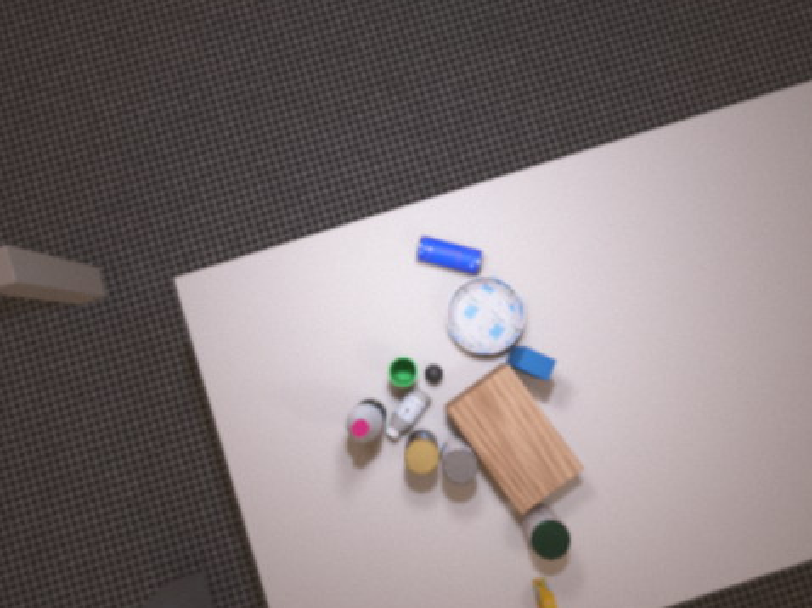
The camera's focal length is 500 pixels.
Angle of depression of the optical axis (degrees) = 85°
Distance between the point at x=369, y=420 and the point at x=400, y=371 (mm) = 183 mm
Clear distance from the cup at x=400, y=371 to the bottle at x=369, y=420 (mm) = 55 mm
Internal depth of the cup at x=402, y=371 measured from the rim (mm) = 89 mm
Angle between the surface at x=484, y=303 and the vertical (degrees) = 90°
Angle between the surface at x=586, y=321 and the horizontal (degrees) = 0°
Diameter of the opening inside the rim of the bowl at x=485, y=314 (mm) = 153 mm
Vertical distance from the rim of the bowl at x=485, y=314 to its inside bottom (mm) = 41 mm
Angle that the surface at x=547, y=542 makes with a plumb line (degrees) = 90°
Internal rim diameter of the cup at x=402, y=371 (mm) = 52 mm
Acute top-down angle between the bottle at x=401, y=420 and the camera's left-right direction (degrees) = 53°
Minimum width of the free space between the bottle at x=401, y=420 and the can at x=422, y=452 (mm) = 11 mm
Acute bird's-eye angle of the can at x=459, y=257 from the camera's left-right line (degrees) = 15°
